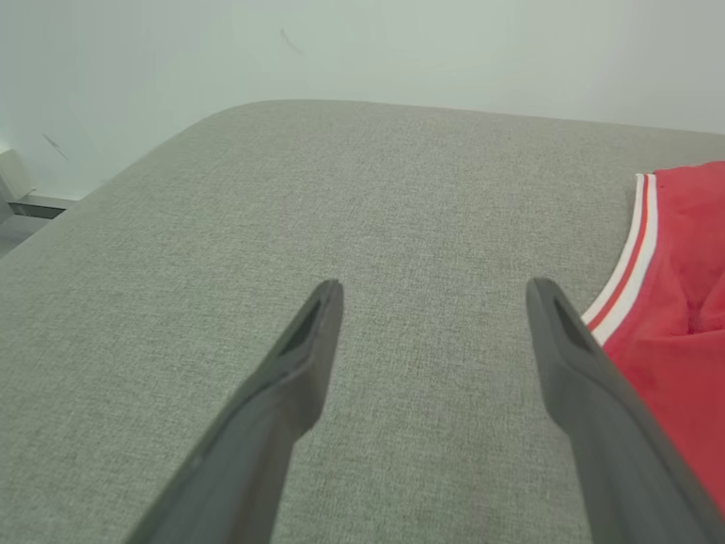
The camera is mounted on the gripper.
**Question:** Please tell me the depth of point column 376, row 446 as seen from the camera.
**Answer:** Around 0.177 meters.

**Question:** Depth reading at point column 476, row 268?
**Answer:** Around 0.237 meters.

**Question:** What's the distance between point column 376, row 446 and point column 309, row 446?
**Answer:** Around 0.026 meters.

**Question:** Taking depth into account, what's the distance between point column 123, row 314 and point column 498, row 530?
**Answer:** Around 0.203 meters.

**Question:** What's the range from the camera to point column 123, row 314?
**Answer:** Around 0.245 meters.

